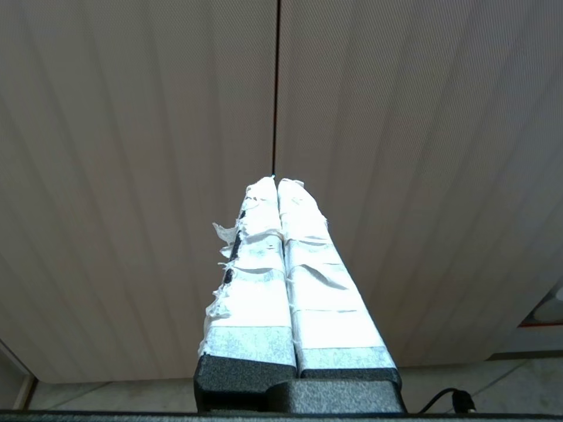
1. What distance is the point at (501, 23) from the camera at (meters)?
~0.317 meters
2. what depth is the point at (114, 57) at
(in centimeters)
~29.2 centimeters
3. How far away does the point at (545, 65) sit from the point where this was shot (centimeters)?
~34.8 centimeters
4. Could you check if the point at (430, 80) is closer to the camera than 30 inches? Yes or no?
Yes
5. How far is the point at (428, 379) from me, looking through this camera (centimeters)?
~77.6 centimeters
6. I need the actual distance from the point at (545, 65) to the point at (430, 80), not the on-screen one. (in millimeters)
~97 millimeters
